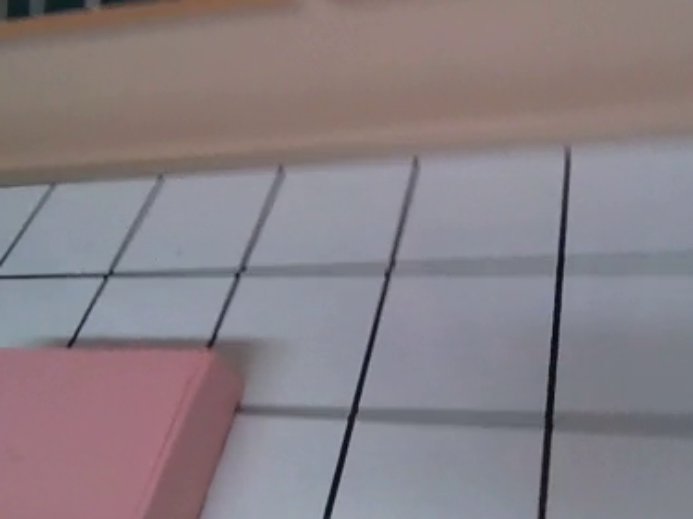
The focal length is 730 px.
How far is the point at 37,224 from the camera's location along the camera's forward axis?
1.883 feet

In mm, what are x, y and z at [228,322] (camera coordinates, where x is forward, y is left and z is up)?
(445, 70, -38)

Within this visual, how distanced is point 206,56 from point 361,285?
0.21 meters

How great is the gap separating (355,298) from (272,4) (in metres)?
0.20

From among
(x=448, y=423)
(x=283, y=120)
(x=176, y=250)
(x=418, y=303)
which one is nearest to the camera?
(x=448, y=423)

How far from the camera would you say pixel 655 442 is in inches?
12.30

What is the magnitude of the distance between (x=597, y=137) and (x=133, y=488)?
0.34m

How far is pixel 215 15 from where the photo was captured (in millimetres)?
504

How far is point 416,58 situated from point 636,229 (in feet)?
0.60

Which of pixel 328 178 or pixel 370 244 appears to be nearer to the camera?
pixel 370 244

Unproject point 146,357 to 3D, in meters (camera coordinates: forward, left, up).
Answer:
(0.383, 0.101, -0.051)

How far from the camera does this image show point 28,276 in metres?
0.53

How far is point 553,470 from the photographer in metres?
0.32

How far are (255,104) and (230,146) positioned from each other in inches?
1.65

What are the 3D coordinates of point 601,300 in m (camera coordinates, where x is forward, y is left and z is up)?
(0.375, -0.135, -0.021)

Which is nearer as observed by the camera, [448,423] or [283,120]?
[448,423]

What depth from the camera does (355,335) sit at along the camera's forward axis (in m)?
0.41

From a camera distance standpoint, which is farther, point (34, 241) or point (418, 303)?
point (34, 241)

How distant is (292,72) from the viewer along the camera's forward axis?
20.53 inches

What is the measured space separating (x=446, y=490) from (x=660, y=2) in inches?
11.93

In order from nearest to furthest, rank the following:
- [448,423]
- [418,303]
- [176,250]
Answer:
[448,423] → [418,303] → [176,250]

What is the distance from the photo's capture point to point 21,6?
1.773ft

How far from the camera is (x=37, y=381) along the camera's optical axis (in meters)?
0.39
